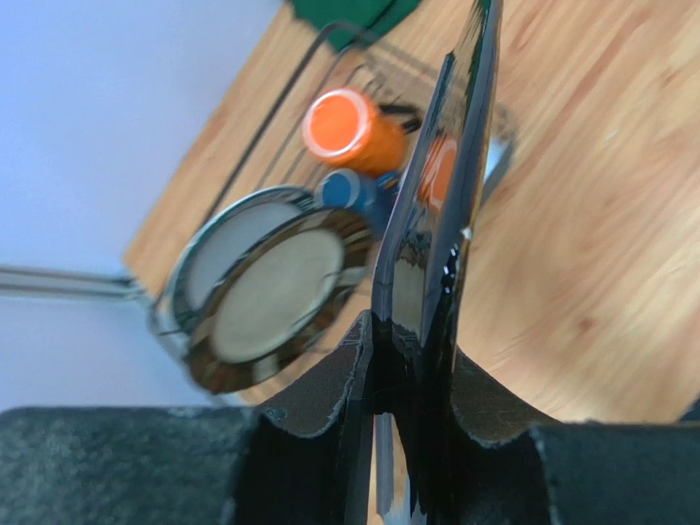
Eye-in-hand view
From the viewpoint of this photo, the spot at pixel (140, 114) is sixty-six centimetres away.
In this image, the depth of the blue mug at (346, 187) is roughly forty-nine centimetres.
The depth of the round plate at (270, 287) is forty-six centimetres.
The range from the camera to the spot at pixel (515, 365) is forty-eight centimetres.
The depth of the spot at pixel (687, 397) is forty centimetres.
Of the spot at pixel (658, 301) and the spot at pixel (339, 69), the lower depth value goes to the spot at pixel (658, 301).
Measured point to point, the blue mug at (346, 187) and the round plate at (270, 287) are thirteen centimetres apart.
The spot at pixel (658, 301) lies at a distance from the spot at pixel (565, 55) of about twenty-eight centimetres.
